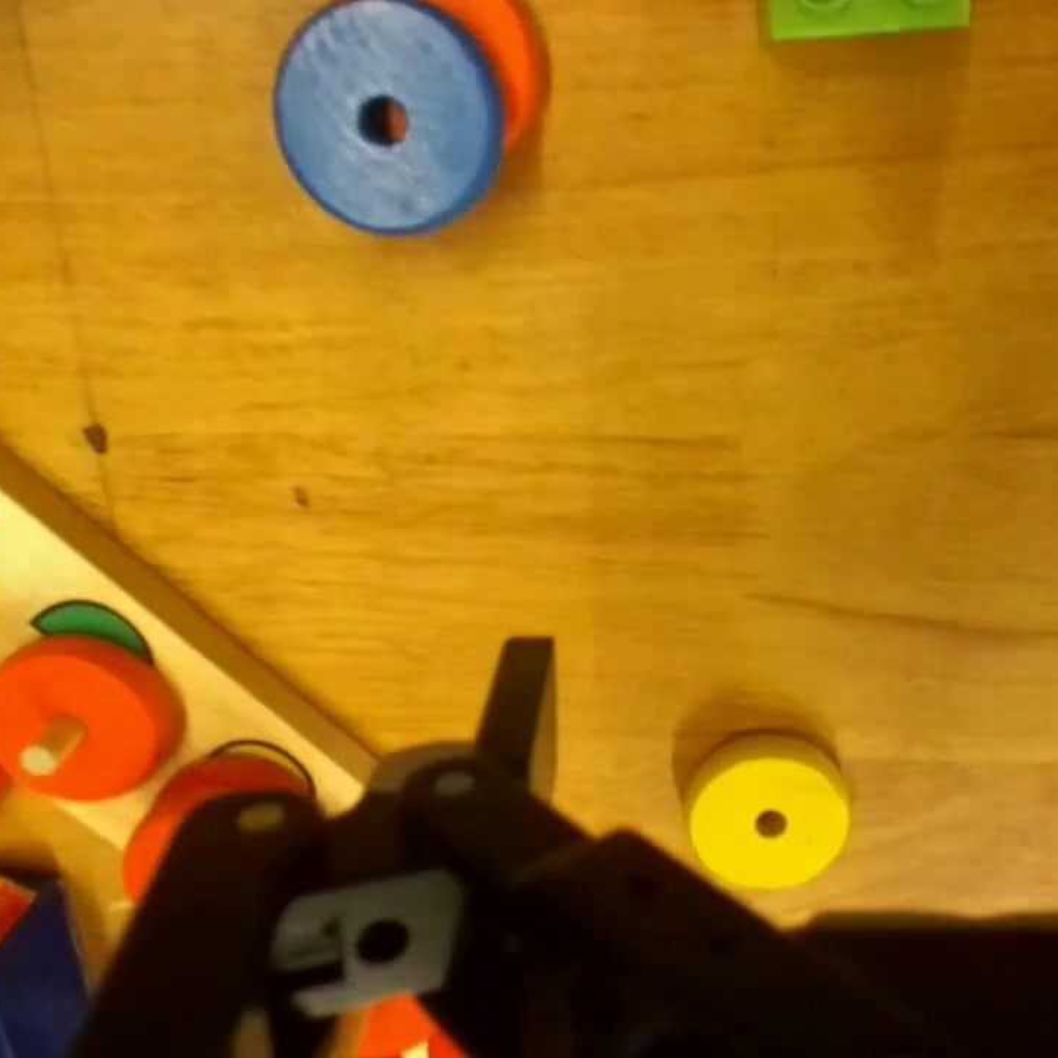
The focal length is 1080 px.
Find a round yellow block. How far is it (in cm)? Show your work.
Location: (739, 817)
Edge pixels: (685, 811), (851, 811)
Size in pixels = 851 - 685 = 166 px
Real size ≈ 3.7 cm
Depth = focal length · real size / size in pixels = 1080 · 3.7 / 166 = 24.1 cm
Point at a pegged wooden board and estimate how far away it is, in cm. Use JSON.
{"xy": [13, 562], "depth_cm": 21.7}
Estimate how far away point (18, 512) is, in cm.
21.3
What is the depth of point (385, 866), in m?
0.11
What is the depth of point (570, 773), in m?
0.25
